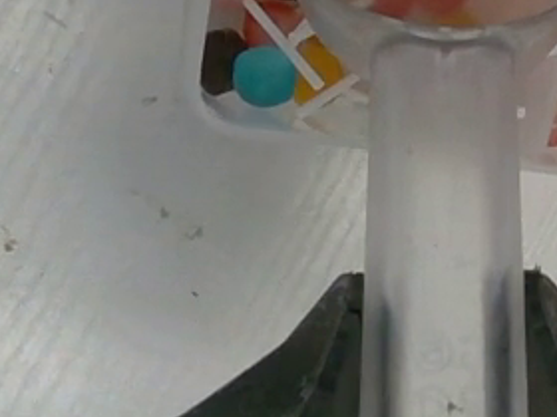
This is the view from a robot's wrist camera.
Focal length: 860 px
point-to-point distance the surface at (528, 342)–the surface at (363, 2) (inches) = 3
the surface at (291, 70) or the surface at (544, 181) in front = surface at (291, 70)
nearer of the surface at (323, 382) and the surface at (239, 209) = surface at (323, 382)
